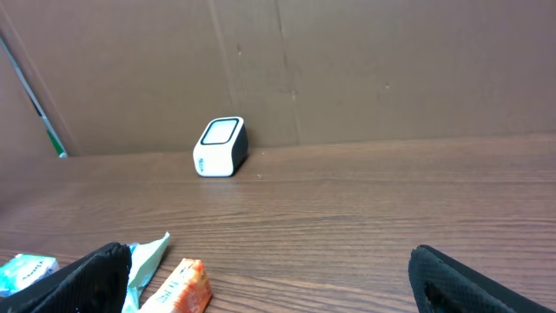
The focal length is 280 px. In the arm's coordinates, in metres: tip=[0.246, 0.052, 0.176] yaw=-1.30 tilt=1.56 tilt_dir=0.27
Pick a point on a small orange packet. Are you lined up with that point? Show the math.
Small orange packet: at (182, 296)
Where the gripper would land, going straight down: below the image
Error right in the image ≈ -0.114 m
Error up in the image ≈ 0.113 m
Image right, in the arm's axes = (cos(yaw), sin(yaw)) = (cos(-1.30), sin(-1.30)) = (0.267, -0.964)
Image up, in the arm's axes = (-sin(yaw), cos(yaw)) = (0.964, 0.267)
Move = error right · image right + error up · image up = -0.114 · (0.267, -0.964) + 0.113 · (0.964, 0.267) = (0.078, 0.140) m
Target = tip + move = (0.246, 0.052) + (0.078, 0.140) = (0.324, 0.192) m
Length of the move = √(0.078² + 0.140²) = 0.160 m
Lined up (within 0.02 m)? 0.160 ≥ 0.02, so no
